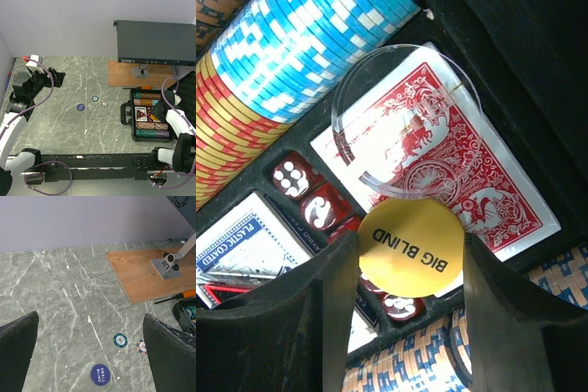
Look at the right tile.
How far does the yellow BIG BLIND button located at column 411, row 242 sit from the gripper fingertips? 0.1 inches
